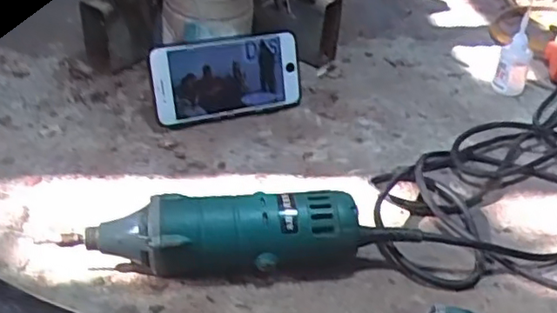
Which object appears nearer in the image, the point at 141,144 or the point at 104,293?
the point at 104,293

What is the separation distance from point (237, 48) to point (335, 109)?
0.130 m

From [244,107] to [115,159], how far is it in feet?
0.487

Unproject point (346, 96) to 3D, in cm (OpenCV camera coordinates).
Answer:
(7.7, -6.8, 72.3)

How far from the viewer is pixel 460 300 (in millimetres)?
466

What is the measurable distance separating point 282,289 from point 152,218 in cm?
10.5

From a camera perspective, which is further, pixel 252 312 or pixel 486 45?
pixel 486 45

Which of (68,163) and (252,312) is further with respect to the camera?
(68,163)

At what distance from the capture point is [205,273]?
0.453 meters

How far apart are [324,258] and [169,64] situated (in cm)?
27.1

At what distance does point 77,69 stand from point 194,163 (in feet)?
0.772

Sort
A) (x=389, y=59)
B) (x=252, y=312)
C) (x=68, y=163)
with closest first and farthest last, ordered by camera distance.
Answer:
(x=252, y=312), (x=68, y=163), (x=389, y=59)

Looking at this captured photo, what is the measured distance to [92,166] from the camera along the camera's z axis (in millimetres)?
576

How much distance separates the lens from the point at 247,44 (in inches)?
25.73

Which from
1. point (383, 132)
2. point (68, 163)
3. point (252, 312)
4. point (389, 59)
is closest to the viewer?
point (252, 312)

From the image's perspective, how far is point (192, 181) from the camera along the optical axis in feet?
1.878

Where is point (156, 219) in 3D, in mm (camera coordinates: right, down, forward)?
(-84, 43, 439)

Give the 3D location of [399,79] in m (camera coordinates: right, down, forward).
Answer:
(0.146, -0.093, 0.769)

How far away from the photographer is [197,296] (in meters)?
0.452

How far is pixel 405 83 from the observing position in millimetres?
760

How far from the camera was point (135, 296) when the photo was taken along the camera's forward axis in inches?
17.60

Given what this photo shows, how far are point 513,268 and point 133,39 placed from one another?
45.8 centimetres

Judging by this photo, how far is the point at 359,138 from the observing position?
64.0 cm
